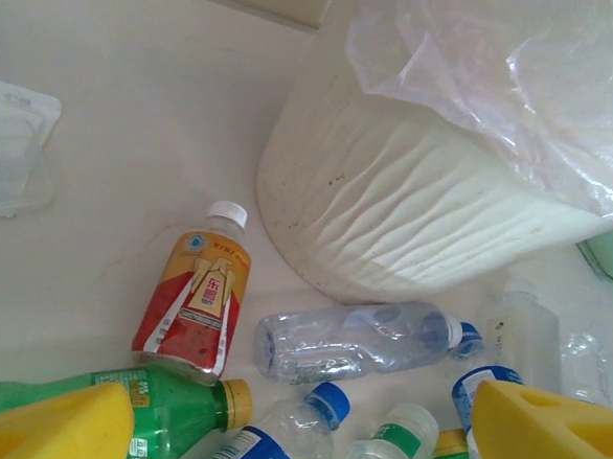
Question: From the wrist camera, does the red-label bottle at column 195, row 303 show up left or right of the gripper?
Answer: Left.

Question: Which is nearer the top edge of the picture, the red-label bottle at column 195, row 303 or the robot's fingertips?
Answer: The red-label bottle at column 195, row 303.

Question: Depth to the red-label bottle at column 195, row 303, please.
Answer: ~0.258 meters.

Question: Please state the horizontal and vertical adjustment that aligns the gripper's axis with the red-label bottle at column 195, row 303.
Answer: Left: 0.065 meters, then down: 0.070 meters.

